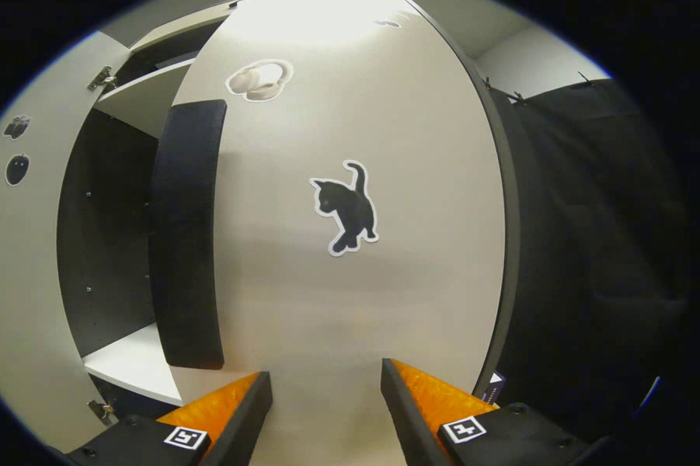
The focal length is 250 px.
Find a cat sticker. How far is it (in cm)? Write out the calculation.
Pixel: (343, 202)
Opposite edges: (317, 214), (371, 201)
Apparent span = sqrt((371 - 317)^2 + (214 - 201)^2) = 56 px
Actual span ≈ 3.3 cm
Depth = focal length * actual span / apparent span = 250 * 3.3 / 56 = 14.7 cm
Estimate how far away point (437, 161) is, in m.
0.138
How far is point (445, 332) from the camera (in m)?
0.152
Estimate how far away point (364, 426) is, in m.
0.158
